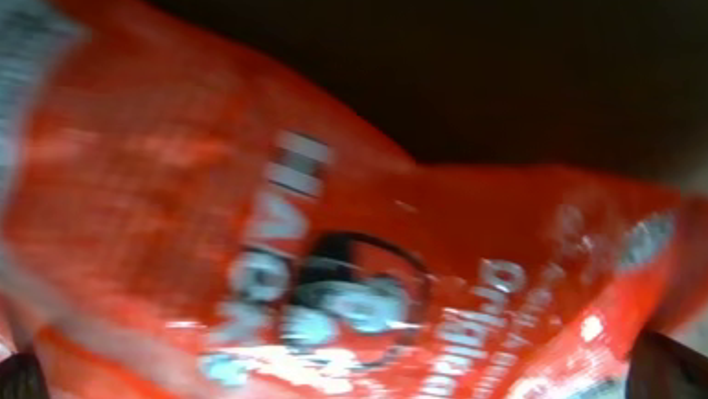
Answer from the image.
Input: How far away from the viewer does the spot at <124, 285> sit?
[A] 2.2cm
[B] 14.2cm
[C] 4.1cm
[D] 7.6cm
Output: D
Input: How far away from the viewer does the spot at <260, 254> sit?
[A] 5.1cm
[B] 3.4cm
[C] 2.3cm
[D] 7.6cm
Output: D
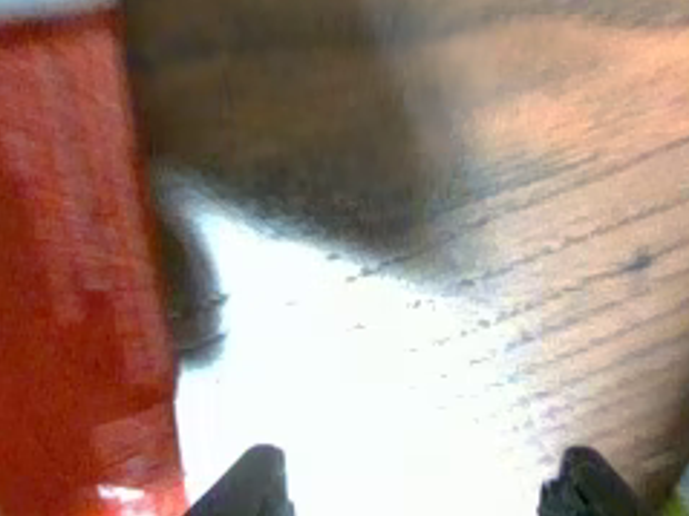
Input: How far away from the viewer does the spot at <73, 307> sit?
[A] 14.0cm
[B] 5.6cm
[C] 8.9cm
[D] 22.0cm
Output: C
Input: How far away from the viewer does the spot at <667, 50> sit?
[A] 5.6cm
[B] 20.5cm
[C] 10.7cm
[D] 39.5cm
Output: C
